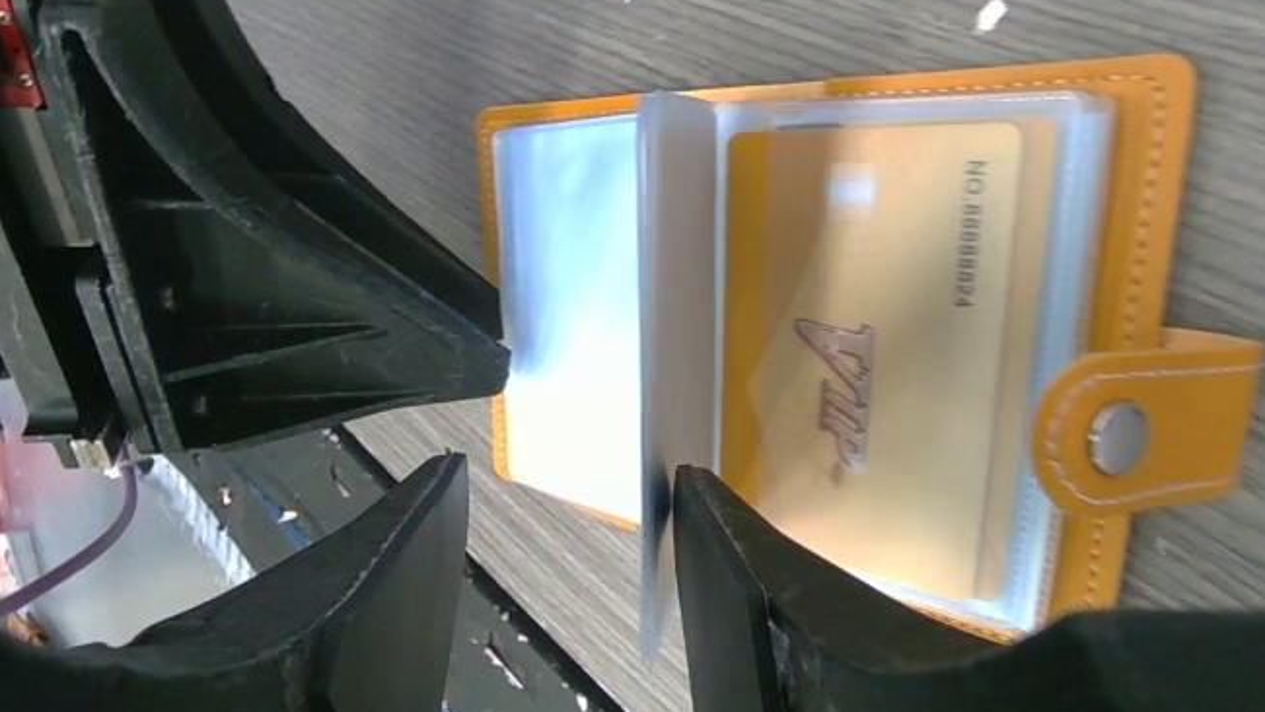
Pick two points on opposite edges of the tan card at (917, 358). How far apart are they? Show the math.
Actual size ≈ 5.7 cm
Opposite edges: (726, 352), (1025, 362)
Size in pixels = √((1025 − 726)² + (362 − 352)²) = 299 px
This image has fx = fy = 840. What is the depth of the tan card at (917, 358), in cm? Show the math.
Depth = focal length × actual size / size in pixels = 840 × 5.7 / 299 = 16.0 cm
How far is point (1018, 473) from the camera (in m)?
0.144
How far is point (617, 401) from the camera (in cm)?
20.6
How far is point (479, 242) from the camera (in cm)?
24.2
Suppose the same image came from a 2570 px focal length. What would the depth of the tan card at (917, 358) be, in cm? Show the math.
Depth = focal length × actual size / size in pixels = 2570 × 5.7 / 299 = 49.0 cm
